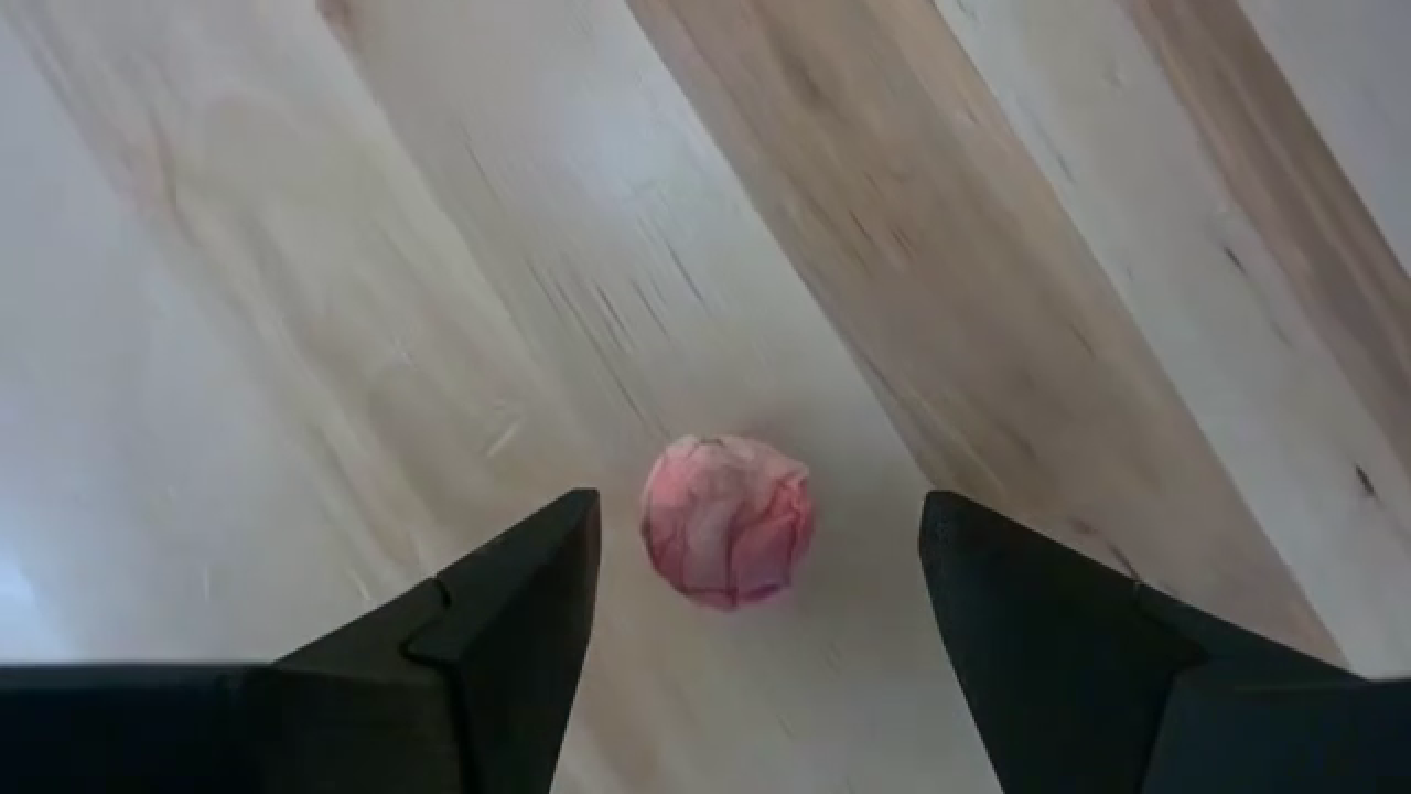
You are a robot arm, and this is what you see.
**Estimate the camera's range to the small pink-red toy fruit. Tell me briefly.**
100 mm, roughly.

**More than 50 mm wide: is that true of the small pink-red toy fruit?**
nope

